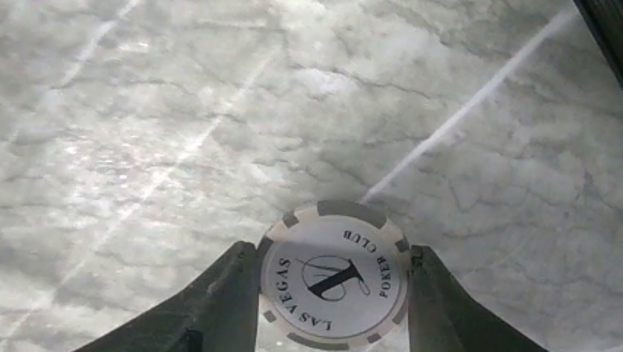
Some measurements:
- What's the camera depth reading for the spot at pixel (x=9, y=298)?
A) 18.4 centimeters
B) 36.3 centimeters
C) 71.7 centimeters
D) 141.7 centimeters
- A
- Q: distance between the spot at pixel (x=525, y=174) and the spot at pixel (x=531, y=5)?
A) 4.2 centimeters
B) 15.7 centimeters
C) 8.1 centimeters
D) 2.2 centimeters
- A
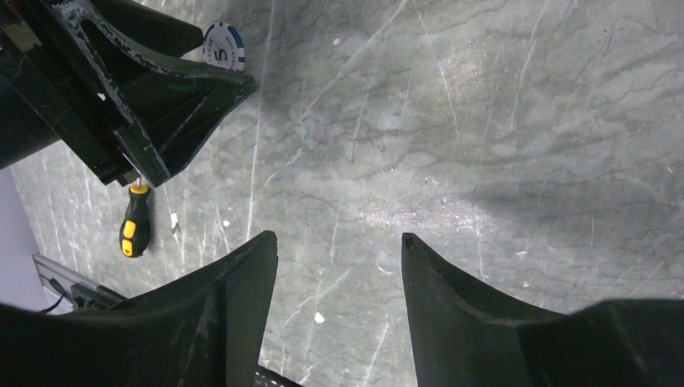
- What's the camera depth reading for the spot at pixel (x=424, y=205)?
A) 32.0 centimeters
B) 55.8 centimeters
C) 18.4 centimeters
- C
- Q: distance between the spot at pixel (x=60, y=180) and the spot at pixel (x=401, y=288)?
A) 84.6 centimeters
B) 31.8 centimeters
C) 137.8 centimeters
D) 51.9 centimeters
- D
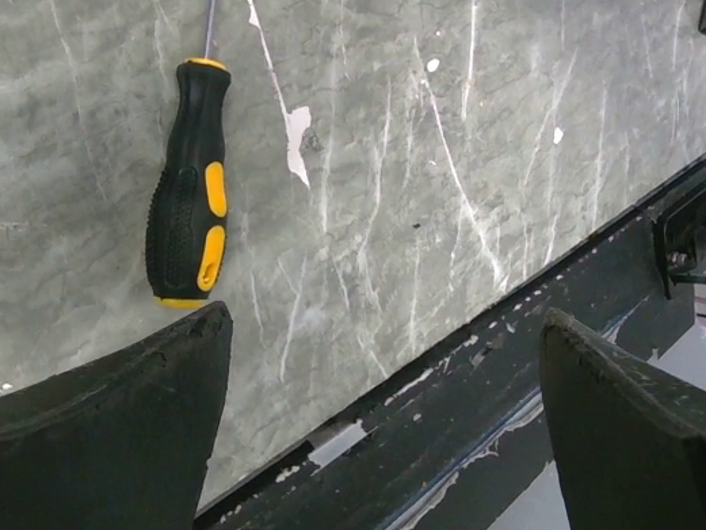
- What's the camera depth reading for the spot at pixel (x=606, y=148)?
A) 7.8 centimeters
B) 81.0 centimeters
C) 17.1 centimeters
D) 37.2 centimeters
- D
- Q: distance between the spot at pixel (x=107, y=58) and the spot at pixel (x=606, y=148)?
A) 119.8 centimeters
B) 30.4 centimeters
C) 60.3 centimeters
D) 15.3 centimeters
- B
